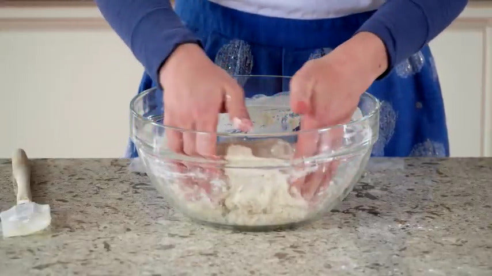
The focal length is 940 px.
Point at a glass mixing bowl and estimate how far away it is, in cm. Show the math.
Location: (256, 160)
Edge pixels: (142, 160), (369, 157)
Apparent size = √((369 − 142)² + (160 − 157)²) = 227 px
Actual size ≈ 24.3 cm
Depth = focal length × actual size ÷ apparent size = 940 × 24.3 ÷ 227 = 100.6 cm
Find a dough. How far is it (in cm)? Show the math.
Location: (251, 187)
Edge pixels: (181, 206), (289, 177)
Apparent size = √((289 − 181)² + (206 − 177)²) = 112 px
Actual size ≈ 11.9 cm
Depth = focal length × actual size ÷ apparent size = 940 × 11.9 ÷ 112 = 99.9 cm
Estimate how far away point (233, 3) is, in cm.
133.0
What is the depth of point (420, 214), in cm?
104.8
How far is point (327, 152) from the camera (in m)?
0.998
